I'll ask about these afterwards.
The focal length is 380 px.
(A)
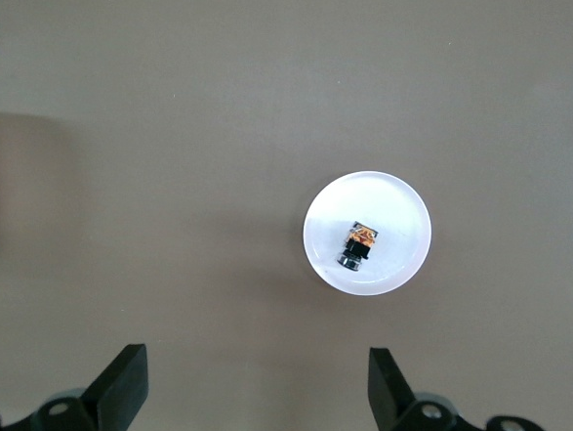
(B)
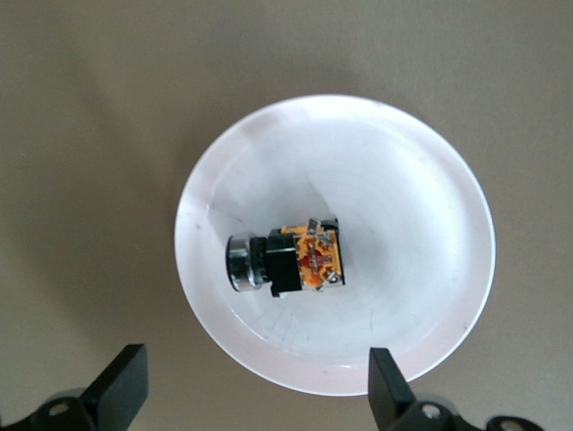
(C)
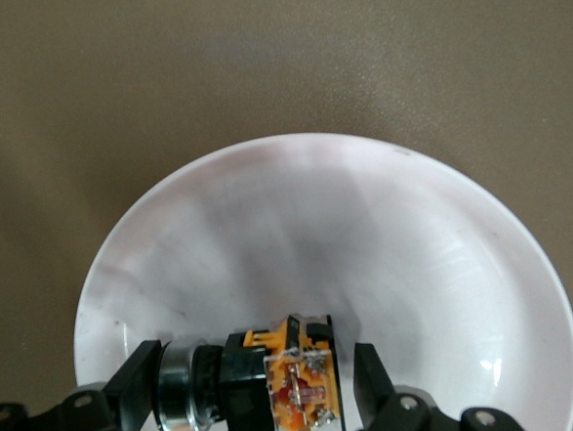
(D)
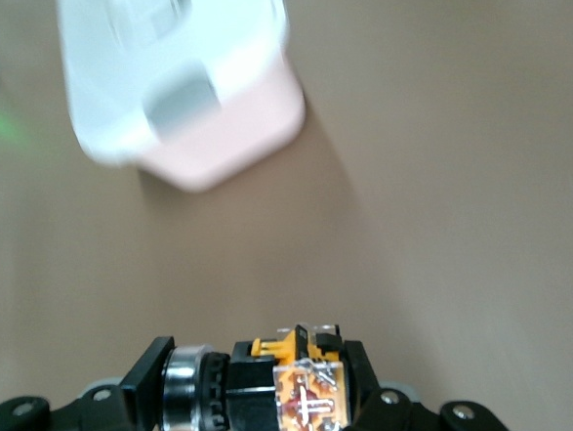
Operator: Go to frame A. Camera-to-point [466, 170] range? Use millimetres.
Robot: About 547 mm.
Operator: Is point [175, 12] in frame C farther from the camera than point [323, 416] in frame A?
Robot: No.
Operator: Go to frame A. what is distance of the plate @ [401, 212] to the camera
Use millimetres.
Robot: About 555 mm.
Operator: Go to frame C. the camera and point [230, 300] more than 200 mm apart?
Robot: No.
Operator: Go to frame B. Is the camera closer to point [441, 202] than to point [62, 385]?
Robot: Yes.
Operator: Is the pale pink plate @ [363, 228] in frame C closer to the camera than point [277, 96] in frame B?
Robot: Yes.
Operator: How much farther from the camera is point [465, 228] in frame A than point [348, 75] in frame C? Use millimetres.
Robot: 424 mm.
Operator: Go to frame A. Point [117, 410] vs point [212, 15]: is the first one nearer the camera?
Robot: Yes.
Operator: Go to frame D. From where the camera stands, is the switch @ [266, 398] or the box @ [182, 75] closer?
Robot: The switch.
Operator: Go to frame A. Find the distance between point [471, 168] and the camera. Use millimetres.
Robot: About 546 mm.
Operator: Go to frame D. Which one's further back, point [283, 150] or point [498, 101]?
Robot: Point [283, 150].
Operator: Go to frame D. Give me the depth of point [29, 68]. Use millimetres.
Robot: About 770 mm.
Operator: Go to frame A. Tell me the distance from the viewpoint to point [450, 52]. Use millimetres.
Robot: About 527 mm.
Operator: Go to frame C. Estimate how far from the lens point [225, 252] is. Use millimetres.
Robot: About 146 mm.
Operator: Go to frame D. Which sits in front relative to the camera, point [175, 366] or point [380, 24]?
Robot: Point [175, 366].
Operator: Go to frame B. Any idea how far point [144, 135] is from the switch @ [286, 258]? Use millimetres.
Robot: About 120 mm.
